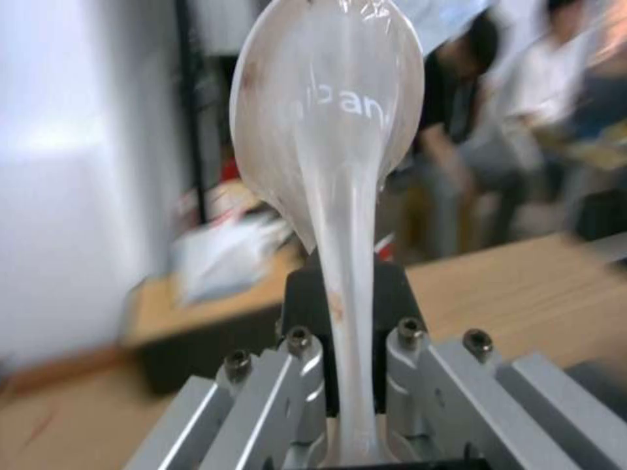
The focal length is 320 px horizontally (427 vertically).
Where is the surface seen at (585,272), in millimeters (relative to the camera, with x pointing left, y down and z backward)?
(-641, 61, -735)

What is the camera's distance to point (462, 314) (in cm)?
60.3

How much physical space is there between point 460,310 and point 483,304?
0.058 m

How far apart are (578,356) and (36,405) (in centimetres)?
83.7

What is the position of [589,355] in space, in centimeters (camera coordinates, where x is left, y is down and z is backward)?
(-47.7, 15.2, -53.9)

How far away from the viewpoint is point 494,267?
0.732m

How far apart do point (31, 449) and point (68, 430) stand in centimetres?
3.7

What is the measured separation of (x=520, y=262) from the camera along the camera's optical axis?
75.7cm

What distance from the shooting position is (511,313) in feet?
2.011

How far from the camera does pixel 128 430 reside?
1.340ft

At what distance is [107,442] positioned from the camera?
15.64 inches

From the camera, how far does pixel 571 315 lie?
616mm

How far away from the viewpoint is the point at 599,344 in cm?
55.9

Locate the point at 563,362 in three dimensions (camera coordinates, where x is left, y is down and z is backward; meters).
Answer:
(-0.420, 0.156, -0.523)

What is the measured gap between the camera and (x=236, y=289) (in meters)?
0.496
